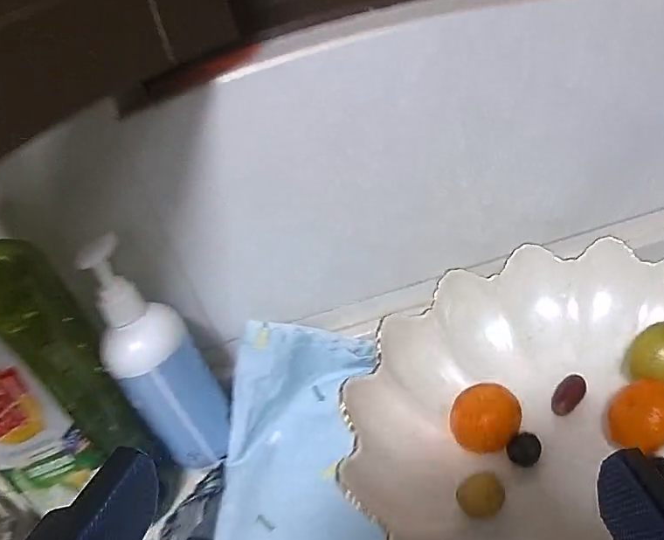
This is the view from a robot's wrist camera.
Which is closer to the camera if you compare the surface at (x=38, y=260) and the surface at (x=466, y=256)? Answer: the surface at (x=38, y=260)
Which is nearer to the camera, would you say: the white-and-blue pump bottle @ (x=158, y=370) or the green dish soap bottle @ (x=6, y=361)? Answer: the green dish soap bottle
Can you tell how far the surface at (x=181, y=68) is from the camera in cm? Answer: about 33.5 centimeters
Find the distance between the surface at (x=616, y=314) and the camera. Give it in cm. Answer: about 34.1 centimeters
between the surface at (x=625, y=506) and the surface at (x=160, y=351) which is further from camera Answer: the surface at (x=160, y=351)
Depth reading at the surface at (x=434, y=233) in cm? Answer: about 37.9 centimeters
